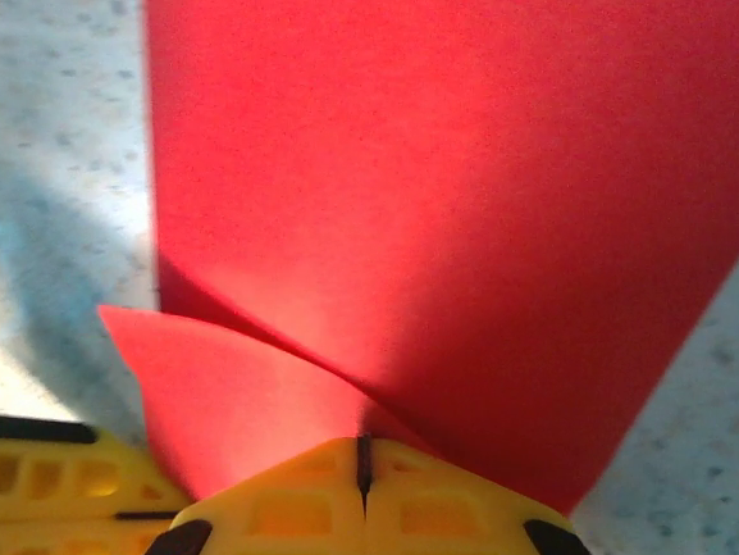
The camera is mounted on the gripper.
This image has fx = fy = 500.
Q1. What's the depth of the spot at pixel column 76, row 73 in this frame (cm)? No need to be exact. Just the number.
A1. 11

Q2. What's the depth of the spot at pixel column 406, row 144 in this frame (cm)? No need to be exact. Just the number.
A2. 7

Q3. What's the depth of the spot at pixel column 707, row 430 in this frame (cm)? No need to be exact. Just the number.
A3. 6

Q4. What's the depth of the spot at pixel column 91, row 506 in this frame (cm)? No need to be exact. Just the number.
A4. 13

